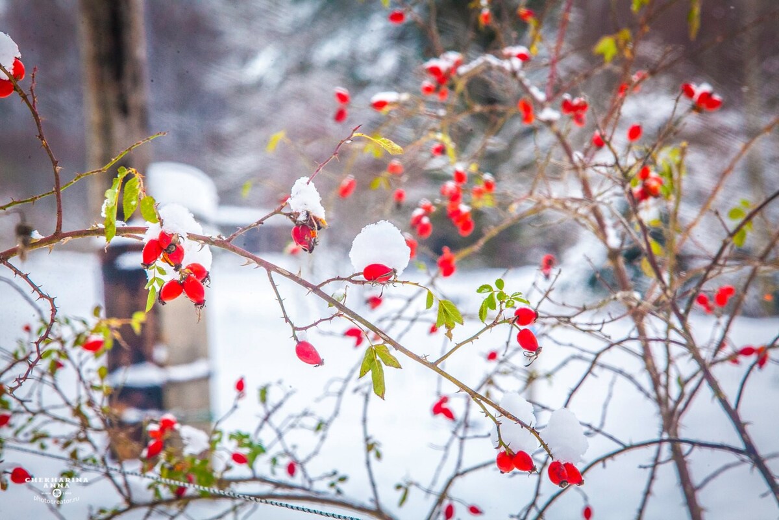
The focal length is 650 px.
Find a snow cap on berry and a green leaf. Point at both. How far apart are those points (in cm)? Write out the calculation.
Snow cap on berry: at (380, 247), depth: about 42.1 cm
Green leaf: at (383, 143), depth: about 44.1 cm
Gap across the image: about 7.0 cm
Depth gap = 44.1 - 42.1 = 2.0 cm
Straight-line distance = sqrt(gap across the image^2 + depth gap^2) = sqrt(7.0^2 + 2.0^2) = 7.3 cm
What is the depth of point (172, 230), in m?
0.396
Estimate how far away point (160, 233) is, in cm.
39.6
